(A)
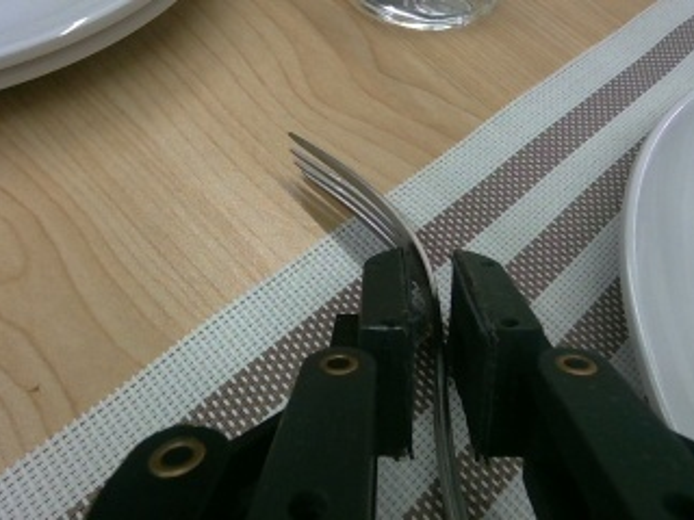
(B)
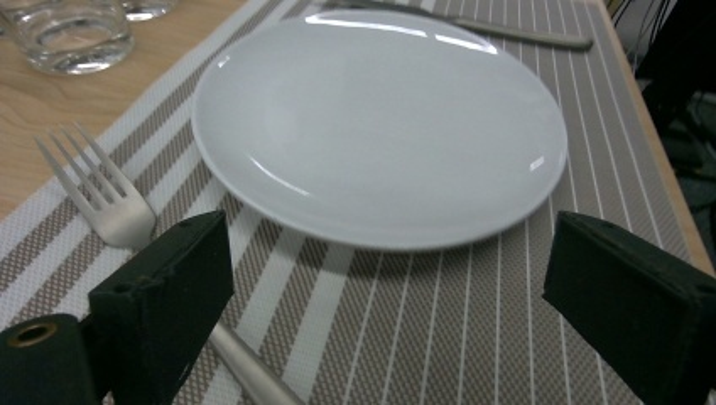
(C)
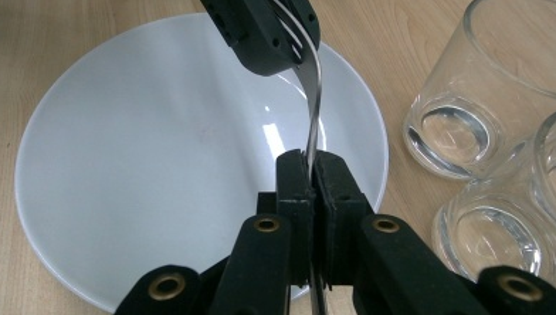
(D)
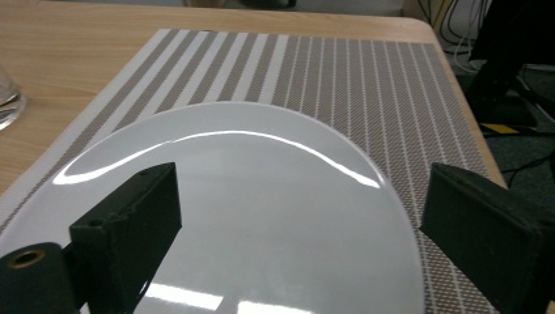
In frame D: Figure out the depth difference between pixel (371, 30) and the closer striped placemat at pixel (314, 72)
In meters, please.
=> Roughly 0.052 m
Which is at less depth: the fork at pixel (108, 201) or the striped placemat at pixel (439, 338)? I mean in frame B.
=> The striped placemat
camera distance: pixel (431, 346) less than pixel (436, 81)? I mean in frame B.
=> Yep
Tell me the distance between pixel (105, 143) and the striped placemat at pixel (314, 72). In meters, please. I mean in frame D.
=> Roughly 0.179 m
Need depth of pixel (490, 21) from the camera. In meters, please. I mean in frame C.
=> Roughly 0.163 m
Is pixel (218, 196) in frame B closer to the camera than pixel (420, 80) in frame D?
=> Yep
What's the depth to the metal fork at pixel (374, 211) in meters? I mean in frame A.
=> Roughly 0.111 m
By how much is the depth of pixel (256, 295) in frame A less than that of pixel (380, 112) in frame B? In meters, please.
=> 0.103 m
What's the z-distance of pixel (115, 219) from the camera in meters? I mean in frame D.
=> Roughly 0.063 m
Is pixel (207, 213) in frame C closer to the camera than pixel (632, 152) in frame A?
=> Nope
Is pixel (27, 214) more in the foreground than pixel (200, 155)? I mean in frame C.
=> Yep
